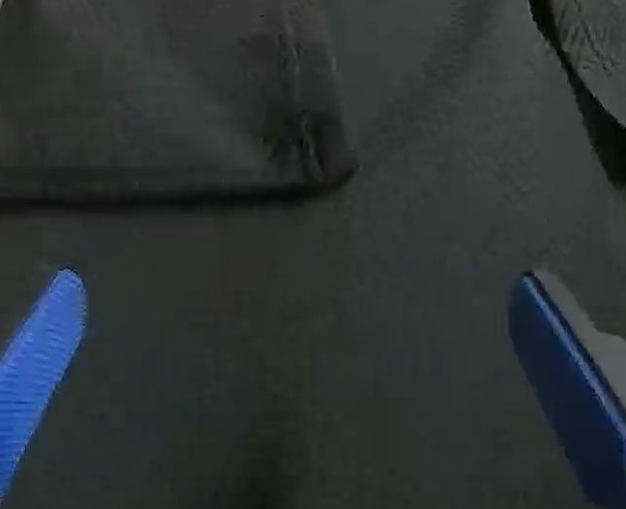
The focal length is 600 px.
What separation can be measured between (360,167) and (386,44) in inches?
3.11

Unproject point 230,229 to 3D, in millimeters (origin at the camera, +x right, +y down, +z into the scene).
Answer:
(-30, -9, 214)

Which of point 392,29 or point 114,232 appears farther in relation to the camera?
point 392,29

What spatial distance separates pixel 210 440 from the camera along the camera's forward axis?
181 mm

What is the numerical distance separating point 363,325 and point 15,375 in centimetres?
14.0

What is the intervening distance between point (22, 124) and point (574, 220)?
0.778 ft

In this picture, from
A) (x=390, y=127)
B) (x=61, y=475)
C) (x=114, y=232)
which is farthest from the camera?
(x=390, y=127)

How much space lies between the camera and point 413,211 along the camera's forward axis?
236 mm

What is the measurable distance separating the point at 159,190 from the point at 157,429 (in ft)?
0.279

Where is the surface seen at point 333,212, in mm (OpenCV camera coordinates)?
(8, -16, 228)

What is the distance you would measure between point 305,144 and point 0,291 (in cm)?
12.9

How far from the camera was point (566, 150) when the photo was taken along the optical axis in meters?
0.268

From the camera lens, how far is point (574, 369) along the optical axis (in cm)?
8.7

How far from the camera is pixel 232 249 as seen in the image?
0.212 metres

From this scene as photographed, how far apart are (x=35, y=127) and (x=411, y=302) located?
156mm

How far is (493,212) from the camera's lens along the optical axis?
9.61 inches

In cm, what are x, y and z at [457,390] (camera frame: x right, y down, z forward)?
(5.1, 5.1, 20.6)

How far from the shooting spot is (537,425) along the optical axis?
0.206m

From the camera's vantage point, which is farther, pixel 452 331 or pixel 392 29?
pixel 392 29

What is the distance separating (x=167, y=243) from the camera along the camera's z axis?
0.206 meters

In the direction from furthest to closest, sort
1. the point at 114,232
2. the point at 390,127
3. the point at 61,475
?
the point at 390,127 → the point at 114,232 → the point at 61,475

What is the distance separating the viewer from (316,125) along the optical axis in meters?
0.238
